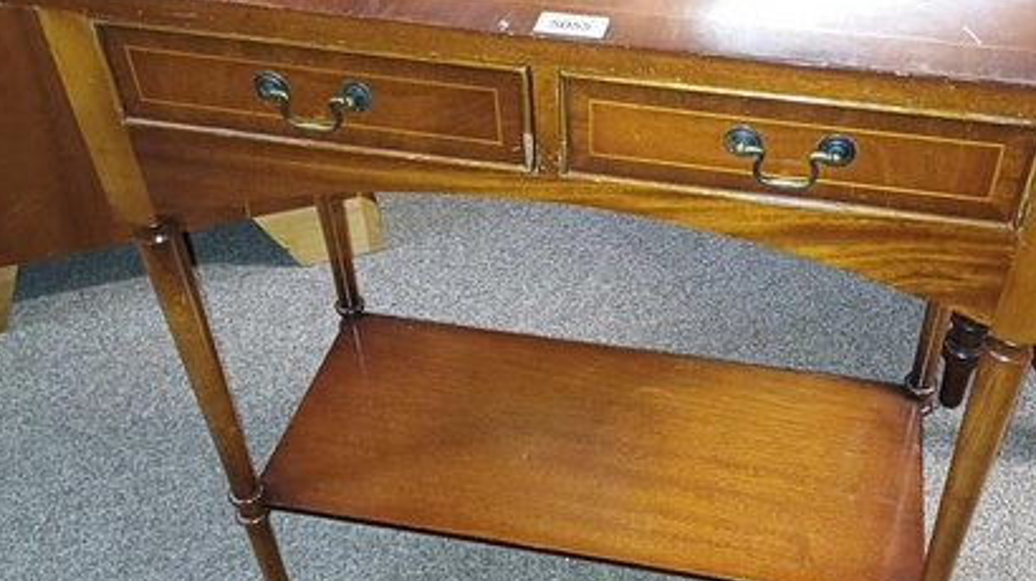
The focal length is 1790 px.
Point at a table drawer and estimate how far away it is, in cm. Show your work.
Pixel: (792, 142)
Edges: (569, 122), (1024, 173)
Apparent span = sqrt((1024 - 569)**2 + (173 - 122)**2) = 458 px
True span ~ 29.1 cm
Depth = focal length * true span / apparent span = 1790 * 29.1 / 458 = 113.7 cm
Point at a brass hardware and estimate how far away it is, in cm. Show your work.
Pixel: (817, 160)
Edges: (723, 145), (850, 162)
Apparent span = sqrt((850 - 723)**2 + (162 - 145)**2) = 128 px
True span ~ 8.1 cm
Depth = focal length * true span / apparent span = 1790 * 8.1 / 128 = 113.3 cm
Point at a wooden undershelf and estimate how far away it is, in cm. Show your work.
Pixel: (612, 458)
Edges: (299, 413), (921, 498)
Apparent span = sqrt((921 - 299)**2 + (498 - 413)**2) = 628 px
True span ~ 54.5 cm
Depth = focal length * true span / apparent span = 1790 * 54.5 / 628 = 155.3 cm
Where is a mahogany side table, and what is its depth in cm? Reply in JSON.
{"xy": [612, 94], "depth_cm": 114.6}
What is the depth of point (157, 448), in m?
1.80
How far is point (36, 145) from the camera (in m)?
1.84
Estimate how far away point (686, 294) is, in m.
1.99
